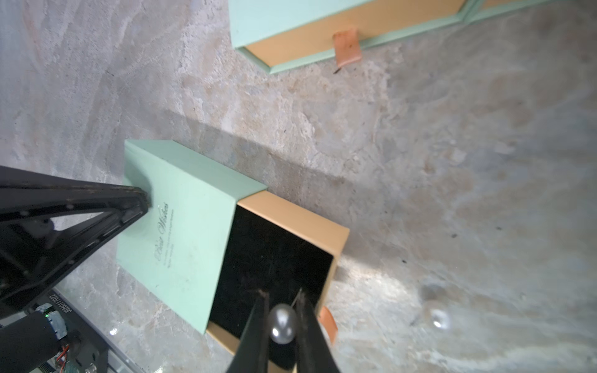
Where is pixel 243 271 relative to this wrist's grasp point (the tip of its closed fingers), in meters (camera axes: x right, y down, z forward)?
(-0.024, -0.007, 0.019)

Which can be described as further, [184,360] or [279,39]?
[184,360]

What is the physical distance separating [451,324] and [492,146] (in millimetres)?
84

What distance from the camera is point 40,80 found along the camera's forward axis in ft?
0.755

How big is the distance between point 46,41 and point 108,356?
0.343 metres

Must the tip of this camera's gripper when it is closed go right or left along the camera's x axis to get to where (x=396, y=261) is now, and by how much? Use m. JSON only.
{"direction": "right", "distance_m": 0.060}

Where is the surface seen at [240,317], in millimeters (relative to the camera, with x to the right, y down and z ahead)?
(-27, 72, 124)

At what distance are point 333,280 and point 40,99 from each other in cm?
35.6

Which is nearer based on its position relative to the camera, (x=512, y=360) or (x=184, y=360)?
(x=512, y=360)

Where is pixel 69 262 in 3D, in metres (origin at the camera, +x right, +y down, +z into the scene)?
(-0.125, 0.041, 0.121)

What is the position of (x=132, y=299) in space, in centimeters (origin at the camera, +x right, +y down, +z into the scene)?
(-16.2, 11.1, 22.1)

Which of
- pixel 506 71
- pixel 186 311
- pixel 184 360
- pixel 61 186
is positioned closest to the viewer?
pixel 506 71

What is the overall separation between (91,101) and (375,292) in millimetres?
284

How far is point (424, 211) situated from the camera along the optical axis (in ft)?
0.344

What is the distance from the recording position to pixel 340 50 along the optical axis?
91 millimetres

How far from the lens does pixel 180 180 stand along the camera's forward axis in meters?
0.120

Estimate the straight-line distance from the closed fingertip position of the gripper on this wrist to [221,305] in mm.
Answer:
52

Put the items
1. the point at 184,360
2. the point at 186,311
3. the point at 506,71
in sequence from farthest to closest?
the point at 184,360, the point at 186,311, the point at 506,71

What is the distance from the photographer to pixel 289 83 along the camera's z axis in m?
0.123

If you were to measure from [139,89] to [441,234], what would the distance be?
0.231 metres

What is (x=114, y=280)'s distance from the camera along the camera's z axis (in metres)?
0.230

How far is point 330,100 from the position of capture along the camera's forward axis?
115mm

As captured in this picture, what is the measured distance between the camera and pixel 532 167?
8.7 centimetres

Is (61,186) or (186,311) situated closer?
(61,186)

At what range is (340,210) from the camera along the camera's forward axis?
12.1 centimetres

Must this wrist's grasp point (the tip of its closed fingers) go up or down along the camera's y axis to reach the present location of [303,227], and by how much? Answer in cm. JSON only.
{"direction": "up", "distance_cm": 3.2}
